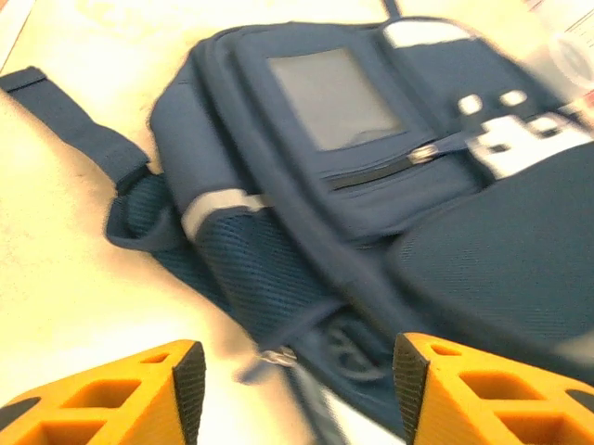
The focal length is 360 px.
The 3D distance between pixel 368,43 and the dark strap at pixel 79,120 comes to 215 millimeters.
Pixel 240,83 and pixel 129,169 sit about 83 millimeters from each other.
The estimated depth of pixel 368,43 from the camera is 282 millimeters.
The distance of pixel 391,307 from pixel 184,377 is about 110 millimeters.
